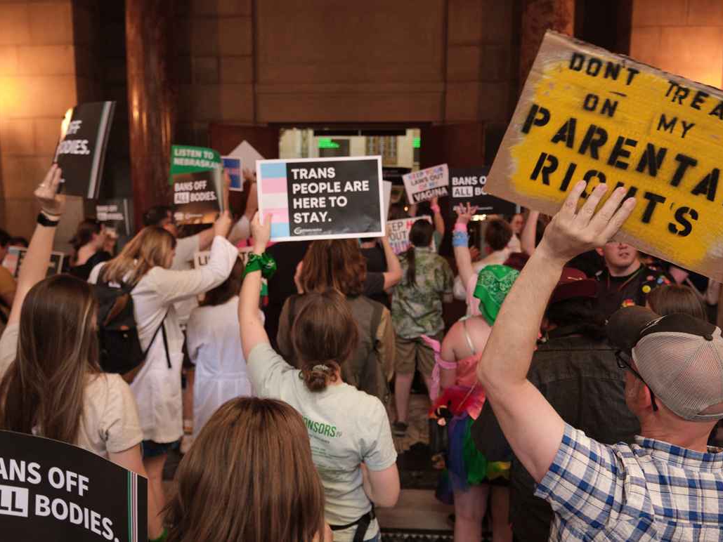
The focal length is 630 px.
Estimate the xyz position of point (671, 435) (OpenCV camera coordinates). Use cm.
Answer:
(65, 35, 134)

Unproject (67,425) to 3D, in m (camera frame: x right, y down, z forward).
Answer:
(-0.92, 0.48, 1.98)

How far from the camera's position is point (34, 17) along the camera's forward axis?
326 inches

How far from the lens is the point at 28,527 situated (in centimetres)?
145

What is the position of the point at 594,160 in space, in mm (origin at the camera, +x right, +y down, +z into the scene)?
(521, -248, 1421)

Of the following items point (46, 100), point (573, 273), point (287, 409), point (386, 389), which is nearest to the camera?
point (287, 409)

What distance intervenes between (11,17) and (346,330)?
8.36 meters

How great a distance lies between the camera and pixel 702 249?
141 centimetres

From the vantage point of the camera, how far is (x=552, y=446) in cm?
130

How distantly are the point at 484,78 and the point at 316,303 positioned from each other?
7078mm

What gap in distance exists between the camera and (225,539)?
1217 mm

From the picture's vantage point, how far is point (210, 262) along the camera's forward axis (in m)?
3.47

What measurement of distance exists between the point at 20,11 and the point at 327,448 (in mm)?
8509

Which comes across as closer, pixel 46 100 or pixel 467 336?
pixel 467 336

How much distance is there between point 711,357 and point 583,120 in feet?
1.88

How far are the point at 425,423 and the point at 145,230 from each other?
322 centimetres

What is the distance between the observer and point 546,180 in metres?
1.45

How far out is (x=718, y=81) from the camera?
7.78 metres

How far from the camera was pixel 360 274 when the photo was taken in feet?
11.4

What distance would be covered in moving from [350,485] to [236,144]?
22.8 ft

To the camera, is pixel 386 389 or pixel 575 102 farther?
pixel 386 389

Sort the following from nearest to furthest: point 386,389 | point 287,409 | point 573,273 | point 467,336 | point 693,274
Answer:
point 287,409 → point 573,273 → point 467,336 → point 386,389 → point 693,274

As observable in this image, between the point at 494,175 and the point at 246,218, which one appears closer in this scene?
the point at 494,175
